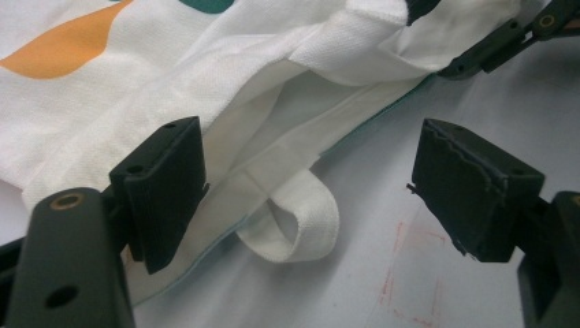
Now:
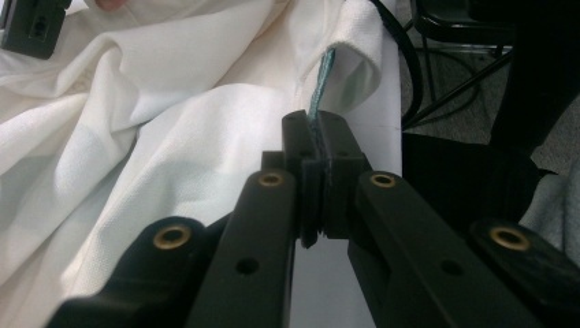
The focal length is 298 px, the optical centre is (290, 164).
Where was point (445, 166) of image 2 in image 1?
out of view
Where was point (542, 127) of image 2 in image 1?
out of view
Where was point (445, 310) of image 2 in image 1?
on the gripper
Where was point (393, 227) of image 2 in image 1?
on the gripper
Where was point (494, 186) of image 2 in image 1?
out of view
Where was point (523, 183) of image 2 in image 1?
out of view
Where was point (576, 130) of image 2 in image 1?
out of view
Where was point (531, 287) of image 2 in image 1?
on the gripper
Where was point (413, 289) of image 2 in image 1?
on the gripper
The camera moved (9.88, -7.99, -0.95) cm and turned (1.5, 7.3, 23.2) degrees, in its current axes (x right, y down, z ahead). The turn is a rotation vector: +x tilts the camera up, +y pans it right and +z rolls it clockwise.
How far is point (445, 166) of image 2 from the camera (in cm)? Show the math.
Match in image 1: out of view, so can't triangulate
Depth ≈ 33.1 cm
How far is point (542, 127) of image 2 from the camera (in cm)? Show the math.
Match in image 1: out of view, so can't triangulate
Depth ≈ 35.8 cm
